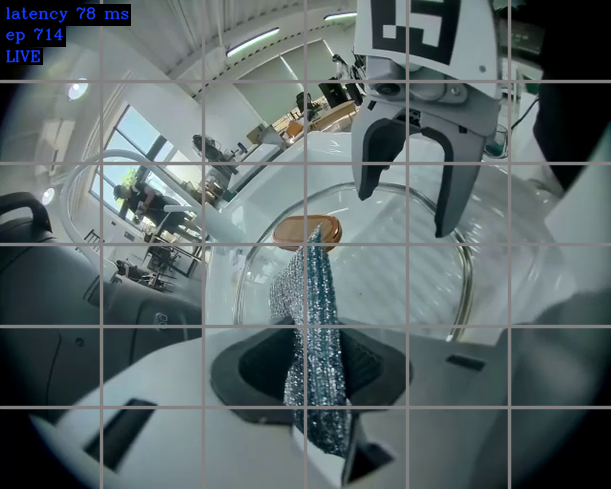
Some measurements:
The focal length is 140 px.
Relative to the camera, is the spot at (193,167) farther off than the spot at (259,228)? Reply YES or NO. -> YES
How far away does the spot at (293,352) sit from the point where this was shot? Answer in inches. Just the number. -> 3.1
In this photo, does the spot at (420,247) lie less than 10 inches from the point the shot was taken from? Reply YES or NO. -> YES
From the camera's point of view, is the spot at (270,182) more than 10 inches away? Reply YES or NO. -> YES
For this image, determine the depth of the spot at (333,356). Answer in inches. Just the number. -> 2.5
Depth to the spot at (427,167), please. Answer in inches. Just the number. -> 6.5
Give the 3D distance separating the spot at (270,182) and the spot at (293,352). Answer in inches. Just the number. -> 19.4
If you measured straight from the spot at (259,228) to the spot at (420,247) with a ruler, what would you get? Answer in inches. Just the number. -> 14.0
